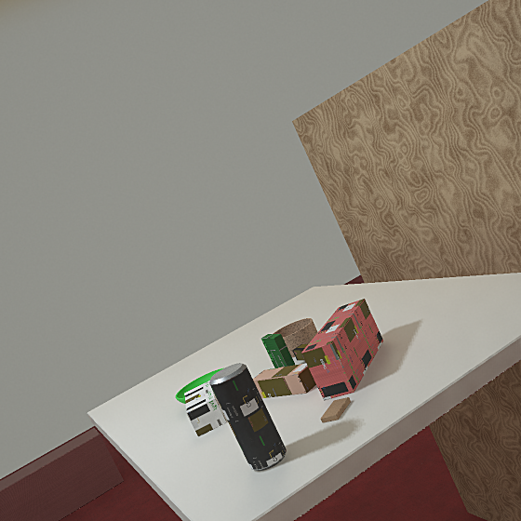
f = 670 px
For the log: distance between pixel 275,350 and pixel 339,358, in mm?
230 millimetres
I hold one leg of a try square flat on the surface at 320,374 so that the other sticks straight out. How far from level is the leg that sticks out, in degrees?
0°
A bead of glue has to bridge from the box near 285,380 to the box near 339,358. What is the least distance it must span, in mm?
37 millimetres
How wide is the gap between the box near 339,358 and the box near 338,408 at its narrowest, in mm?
28 millimetres
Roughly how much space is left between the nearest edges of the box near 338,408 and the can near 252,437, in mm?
67 millimetres
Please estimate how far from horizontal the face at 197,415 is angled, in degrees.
90°
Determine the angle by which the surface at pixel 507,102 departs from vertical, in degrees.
0°
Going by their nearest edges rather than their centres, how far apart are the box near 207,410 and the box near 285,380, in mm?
66 millimetres
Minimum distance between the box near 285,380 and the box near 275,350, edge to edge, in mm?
30 millimetres
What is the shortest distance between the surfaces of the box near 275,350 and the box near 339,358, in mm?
104 millimetres
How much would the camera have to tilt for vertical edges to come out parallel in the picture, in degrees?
6°
